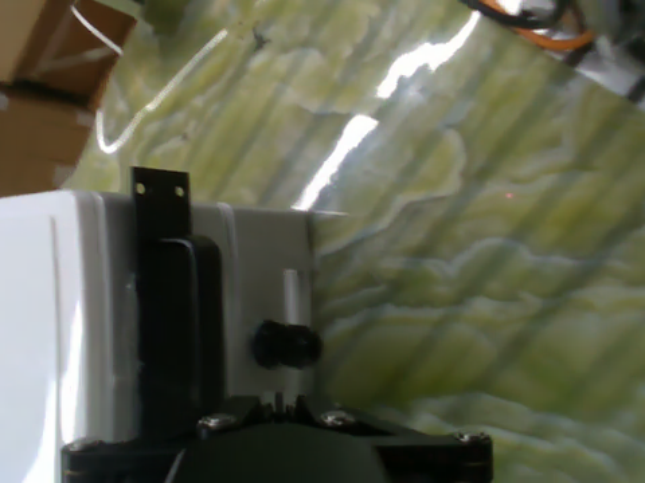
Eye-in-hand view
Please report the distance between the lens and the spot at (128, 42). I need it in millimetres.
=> 473 mm
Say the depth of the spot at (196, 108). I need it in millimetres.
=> 481 mm
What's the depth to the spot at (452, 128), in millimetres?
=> 384 mm
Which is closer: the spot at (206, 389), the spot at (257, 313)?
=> the spot at (206, 389)
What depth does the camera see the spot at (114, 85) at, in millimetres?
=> 507 mm
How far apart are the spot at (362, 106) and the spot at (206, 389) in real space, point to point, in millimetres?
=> 237 mm
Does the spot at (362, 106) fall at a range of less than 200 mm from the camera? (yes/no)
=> no
